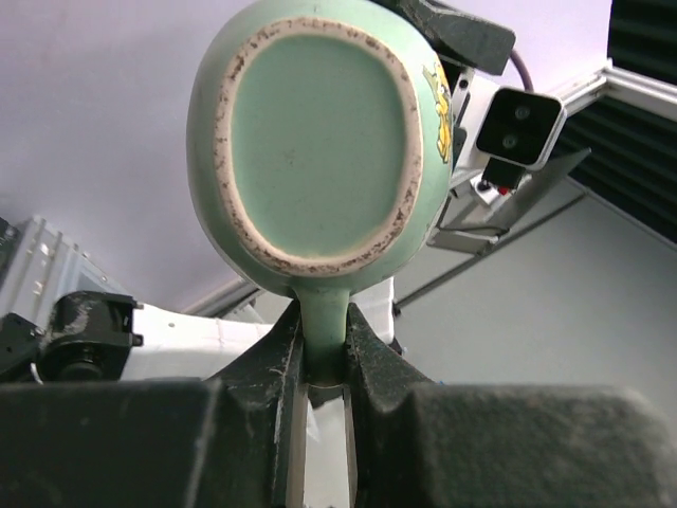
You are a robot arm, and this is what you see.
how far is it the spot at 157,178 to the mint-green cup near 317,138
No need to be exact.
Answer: 582 millimetres
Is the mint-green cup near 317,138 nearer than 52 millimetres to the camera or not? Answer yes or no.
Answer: no
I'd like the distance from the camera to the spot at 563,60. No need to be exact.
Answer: 706 millimetres
